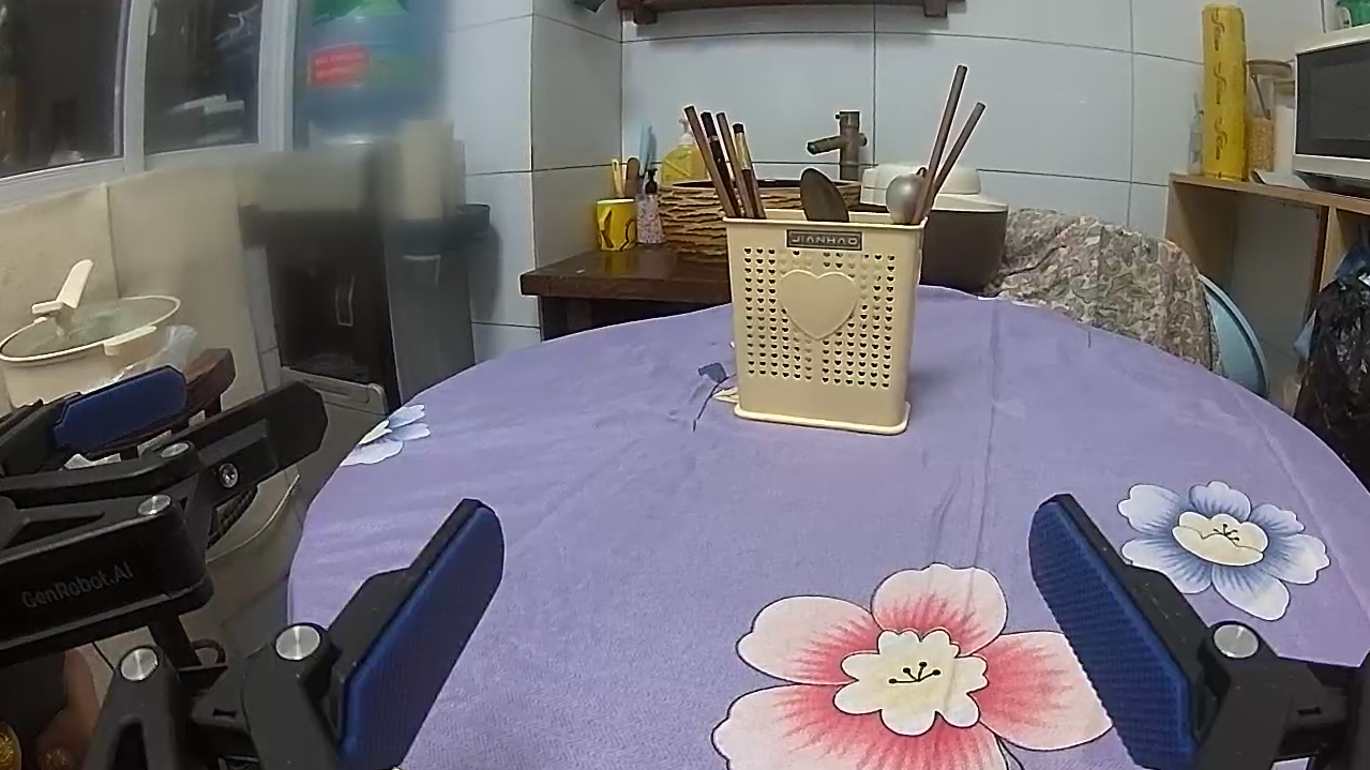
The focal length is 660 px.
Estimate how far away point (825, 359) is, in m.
0.48
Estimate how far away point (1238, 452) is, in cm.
40.0
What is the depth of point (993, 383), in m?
0.57
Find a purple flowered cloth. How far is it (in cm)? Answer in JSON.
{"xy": [767, 737], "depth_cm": 21.2}
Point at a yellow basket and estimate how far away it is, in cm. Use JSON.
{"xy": [821, 297], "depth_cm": 46.4}
